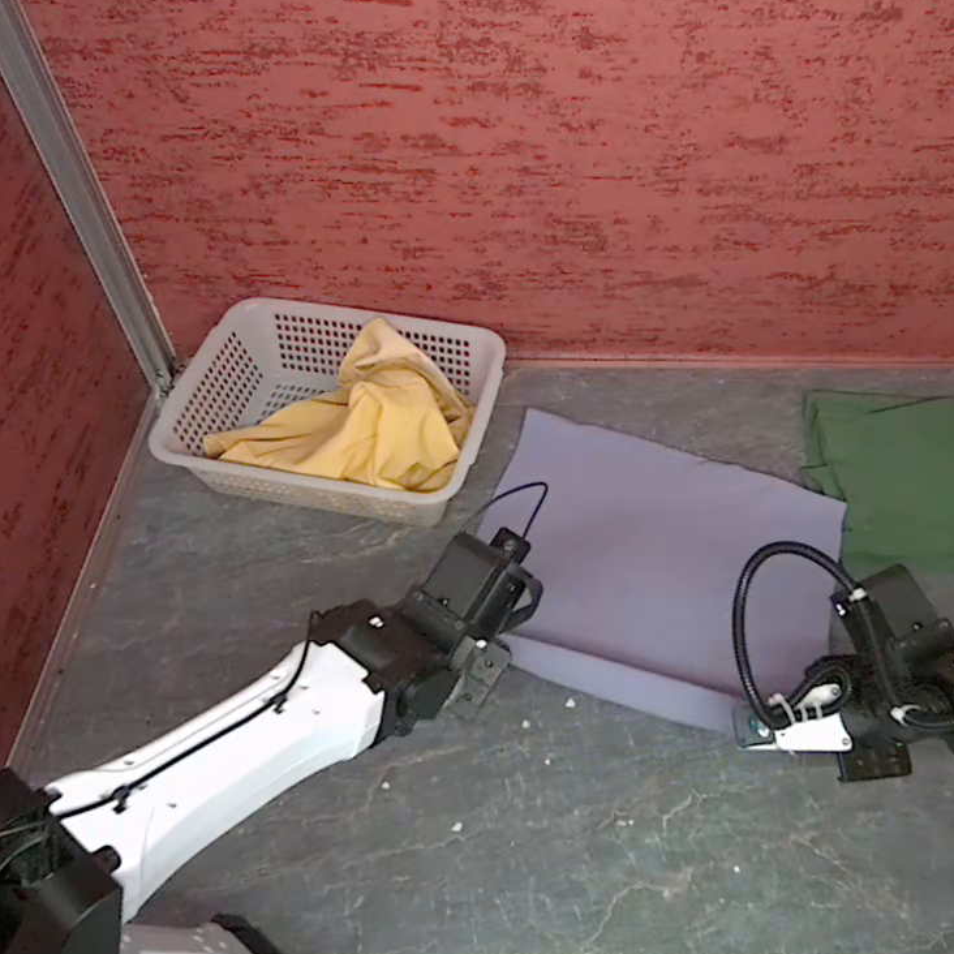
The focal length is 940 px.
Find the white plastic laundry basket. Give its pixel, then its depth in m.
(373, 413), 0.986 m
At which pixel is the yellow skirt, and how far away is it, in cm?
(395, 420), 98.9 cm
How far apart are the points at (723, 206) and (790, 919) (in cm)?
74.6
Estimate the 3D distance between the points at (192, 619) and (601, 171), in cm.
65.8
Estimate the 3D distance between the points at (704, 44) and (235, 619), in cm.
76.2
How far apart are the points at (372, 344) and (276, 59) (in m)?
0.33
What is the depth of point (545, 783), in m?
0.89
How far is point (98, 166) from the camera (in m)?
1.06
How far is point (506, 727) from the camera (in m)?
0.93
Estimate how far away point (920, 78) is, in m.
0.97
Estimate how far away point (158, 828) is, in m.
0.45
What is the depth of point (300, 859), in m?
0.84
